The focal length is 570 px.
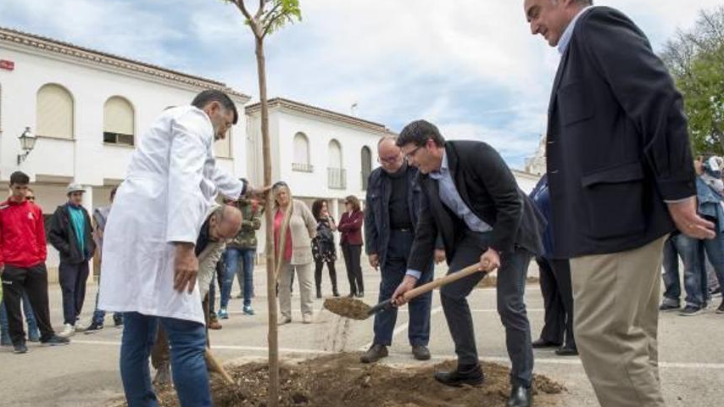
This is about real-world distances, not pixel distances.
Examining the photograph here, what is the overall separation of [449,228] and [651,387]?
86.6 inches

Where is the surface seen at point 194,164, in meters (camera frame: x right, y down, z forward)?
(-0.86, -0.20, 2.93)

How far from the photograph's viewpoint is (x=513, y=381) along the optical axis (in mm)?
3656

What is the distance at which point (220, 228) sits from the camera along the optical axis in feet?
11.8

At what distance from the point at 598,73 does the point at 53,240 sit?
24.1 feet

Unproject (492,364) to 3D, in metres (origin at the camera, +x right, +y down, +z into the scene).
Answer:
(1.04, 1.27, 4.57)

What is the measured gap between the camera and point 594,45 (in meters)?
2.15

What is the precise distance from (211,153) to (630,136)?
2163 mm

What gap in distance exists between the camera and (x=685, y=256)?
23.5ft

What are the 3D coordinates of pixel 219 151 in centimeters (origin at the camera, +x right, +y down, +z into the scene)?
(-675, -248, 2726)

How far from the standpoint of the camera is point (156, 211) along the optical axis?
2.96m

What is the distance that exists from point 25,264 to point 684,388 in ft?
21.9

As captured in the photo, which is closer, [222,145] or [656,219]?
[656,219]

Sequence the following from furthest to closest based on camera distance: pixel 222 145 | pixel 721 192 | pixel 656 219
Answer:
pixel 222 145, pixel 721 192, pixel 656 219

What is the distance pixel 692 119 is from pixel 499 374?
1342 inches

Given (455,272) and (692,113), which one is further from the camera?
(692,113)

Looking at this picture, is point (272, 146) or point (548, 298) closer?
point (548, 298)

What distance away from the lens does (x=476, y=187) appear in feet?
12.8

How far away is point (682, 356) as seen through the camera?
190 inches

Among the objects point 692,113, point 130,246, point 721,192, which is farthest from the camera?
point 692,113

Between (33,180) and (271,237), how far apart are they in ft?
66.6

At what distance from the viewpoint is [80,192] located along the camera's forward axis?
7.90 m

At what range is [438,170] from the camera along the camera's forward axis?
405 cm
